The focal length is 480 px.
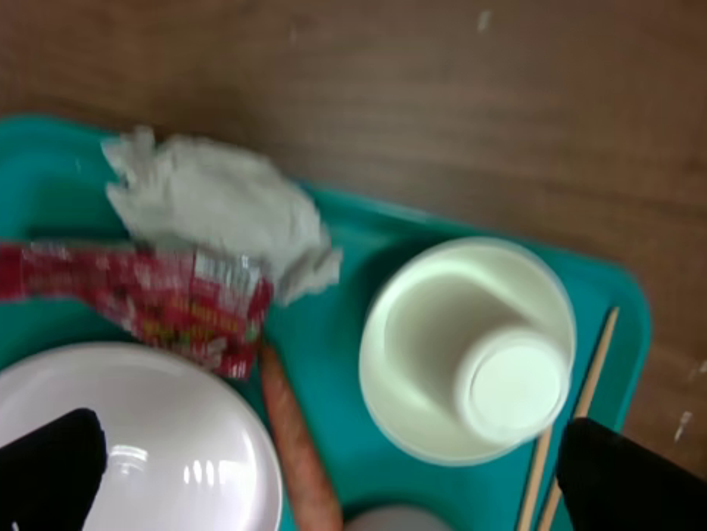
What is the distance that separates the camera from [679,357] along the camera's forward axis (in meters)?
0.336

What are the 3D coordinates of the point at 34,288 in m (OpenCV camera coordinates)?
(-0.148, 0.011, 0.214)

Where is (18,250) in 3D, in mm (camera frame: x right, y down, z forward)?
(-155, -7, 213)

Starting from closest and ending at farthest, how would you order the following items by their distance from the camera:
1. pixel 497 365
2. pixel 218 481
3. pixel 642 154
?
pixel 497 365
pixel 218 481
pixel 642 154

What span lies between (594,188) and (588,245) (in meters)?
0.036

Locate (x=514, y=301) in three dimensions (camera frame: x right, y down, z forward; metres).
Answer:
(0.085, 0.019, 0.257)

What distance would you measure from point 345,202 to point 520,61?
13.4cm

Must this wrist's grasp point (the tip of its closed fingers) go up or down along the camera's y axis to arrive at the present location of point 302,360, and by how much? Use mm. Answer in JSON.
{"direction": "down", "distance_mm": 23}

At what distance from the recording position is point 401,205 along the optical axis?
28.4 cm

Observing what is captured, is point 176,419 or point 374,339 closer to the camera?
point 374,339

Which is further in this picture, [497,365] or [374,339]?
[374,339]

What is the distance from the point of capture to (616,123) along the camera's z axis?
300 millimetres

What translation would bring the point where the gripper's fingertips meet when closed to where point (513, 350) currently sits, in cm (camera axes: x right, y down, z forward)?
(7.4, 0.3, 11.6)

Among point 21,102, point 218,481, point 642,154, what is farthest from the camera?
point 642,154

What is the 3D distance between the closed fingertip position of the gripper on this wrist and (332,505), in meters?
0.209

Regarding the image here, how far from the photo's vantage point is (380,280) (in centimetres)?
28.5

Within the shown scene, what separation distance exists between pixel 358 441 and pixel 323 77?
8.58 inches

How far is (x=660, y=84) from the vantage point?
0.990ft

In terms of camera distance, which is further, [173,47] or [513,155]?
[513,155]

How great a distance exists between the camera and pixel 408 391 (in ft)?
0.813

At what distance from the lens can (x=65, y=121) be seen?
242mm

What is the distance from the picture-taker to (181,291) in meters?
0.238

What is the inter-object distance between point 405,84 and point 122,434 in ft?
0.841

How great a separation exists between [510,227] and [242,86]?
178 mm

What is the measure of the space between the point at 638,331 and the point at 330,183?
215mm

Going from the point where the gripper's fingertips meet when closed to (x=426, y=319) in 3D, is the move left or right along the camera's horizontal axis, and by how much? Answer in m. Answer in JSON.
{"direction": "right", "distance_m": 0.041}

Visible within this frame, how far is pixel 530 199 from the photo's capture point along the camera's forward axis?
11.73 inches
